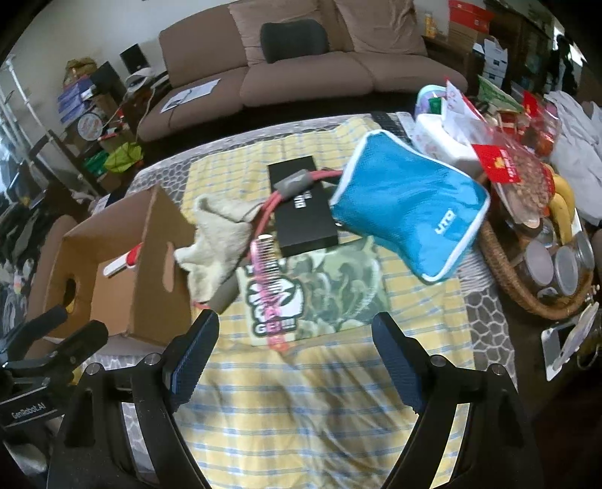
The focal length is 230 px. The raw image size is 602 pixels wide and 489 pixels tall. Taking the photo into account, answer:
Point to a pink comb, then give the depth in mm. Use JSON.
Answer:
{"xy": [269, 278], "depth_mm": 326}

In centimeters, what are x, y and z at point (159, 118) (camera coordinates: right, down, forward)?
(-70.0, -68.1, 90.3)

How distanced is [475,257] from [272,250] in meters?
0.35

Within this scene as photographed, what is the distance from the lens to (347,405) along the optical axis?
0.21 meters

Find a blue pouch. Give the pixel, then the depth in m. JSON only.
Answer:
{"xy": [410, 211], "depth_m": 0.311}

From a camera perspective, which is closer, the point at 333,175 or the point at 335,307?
the point at 335,307

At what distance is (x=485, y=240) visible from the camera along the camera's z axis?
277mm

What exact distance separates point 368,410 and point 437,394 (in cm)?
20.1

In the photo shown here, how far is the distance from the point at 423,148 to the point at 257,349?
1.685 feet

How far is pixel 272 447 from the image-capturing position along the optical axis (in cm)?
20.0

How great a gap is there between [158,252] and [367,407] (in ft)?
1.12

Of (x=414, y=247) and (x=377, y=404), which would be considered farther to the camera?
(x=414, y=247)

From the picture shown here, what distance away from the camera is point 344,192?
359 millimetres

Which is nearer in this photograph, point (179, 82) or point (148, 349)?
point (148, 349)

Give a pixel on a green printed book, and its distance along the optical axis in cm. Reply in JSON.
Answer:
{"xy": [331, 290], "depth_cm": 31.4}

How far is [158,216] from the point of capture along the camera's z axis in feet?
1.03

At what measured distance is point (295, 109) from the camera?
95.8 cm

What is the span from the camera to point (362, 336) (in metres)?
0.26

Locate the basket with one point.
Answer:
(500, 271)

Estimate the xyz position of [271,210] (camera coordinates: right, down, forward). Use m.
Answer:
(-0.035, -0.060, 0.341)

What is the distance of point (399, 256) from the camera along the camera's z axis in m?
0.35
